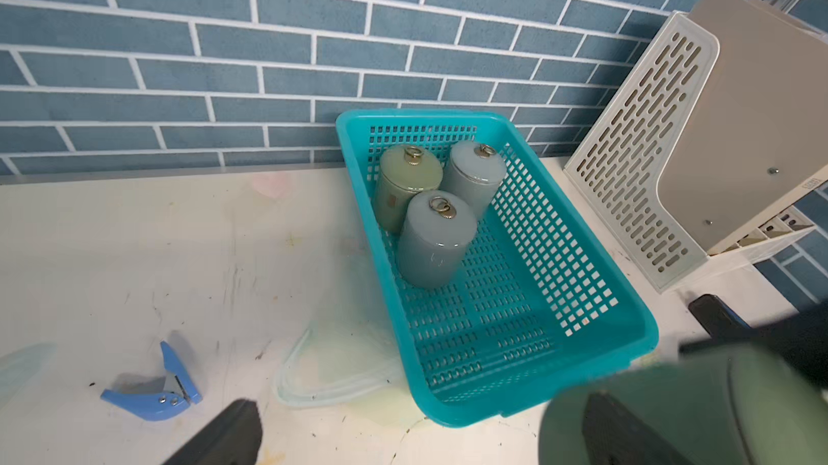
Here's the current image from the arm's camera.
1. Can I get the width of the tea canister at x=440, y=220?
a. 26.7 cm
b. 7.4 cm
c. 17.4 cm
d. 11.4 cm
b
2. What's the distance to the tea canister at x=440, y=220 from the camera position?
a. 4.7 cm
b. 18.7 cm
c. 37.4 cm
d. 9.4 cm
c
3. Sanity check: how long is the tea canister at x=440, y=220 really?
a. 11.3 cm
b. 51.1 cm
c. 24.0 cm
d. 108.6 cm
a
